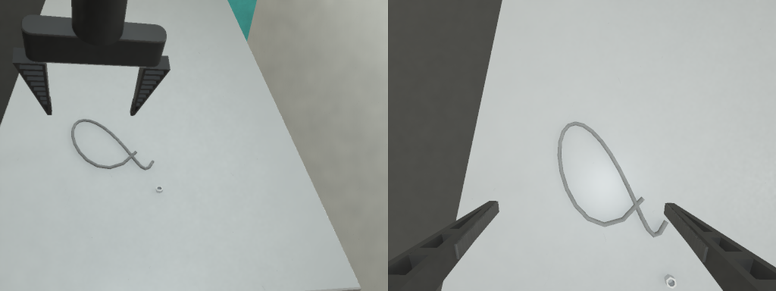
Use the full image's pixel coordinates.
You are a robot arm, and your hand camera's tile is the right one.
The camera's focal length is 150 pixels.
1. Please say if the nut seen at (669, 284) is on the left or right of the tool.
The nut seen at (669, 284)? right.
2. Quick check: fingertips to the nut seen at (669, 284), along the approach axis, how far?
The nut seen at (669, 284): 0.036 meters.
